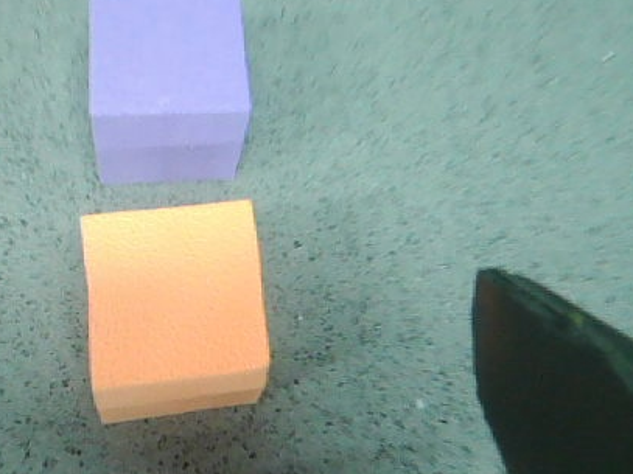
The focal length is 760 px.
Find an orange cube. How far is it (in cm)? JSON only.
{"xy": [173, 274], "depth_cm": 25.4}
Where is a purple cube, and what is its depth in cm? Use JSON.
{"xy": [170, 101], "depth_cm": 28.6}
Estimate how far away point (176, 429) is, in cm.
28.9
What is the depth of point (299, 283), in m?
0.319
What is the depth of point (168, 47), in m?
0.297
